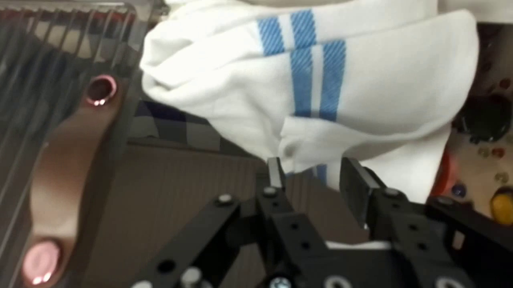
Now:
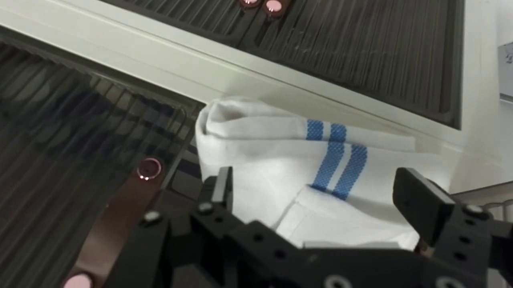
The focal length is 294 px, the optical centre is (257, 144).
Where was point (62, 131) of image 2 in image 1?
[35, 106]
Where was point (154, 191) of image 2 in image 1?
[110, 116]
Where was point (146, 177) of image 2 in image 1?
[99, 101]
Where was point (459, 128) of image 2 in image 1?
out of view
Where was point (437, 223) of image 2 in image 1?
on the gripper
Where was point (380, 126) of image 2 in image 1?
out of view
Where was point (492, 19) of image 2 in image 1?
out of view
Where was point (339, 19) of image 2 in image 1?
out of view
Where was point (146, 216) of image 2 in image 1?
on the gripper
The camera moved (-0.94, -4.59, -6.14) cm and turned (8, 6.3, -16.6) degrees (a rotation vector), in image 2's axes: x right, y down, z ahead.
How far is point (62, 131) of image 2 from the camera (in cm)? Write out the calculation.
Same point in image 1: (35, 106)
Lens distortion: small
Corrected for the turn = (35, 106) rotated by (-8, -6.3, 16.6) degrees = (3, 74)
Shift in x = 3 - 62 = -59 px
Pixels from centre = 3 - 257 = -254 px
Depth = (focal length * move right - pixels from centre * move ahead) / shift = (294 * (-0.94) - (-254) * (-6.14)) / (-59) = (-276.36 - 1559.56) / (-59) = -1835.92 / (-59) = 31.1 cm
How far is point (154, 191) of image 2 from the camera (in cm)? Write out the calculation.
Same point in image 1: (110, 116)
Lens distortion: small
Corrected for the turn = (110, 116) rotated by (-8, -6.3, 16.6) degrees = (79, 109)
Shift in y = 109 - 191 = -82 px
Pixels from centre = 109 - 144 = -35 px
Depth = (focal length * move down - pixels from centre * move ahead) / shift = (294 * (-4.59) - (-35) * (-6.14)) / (-82) = (-1349.46 - 214.9) / (-82) = -1564.36 / (-82) = 19.1 cm
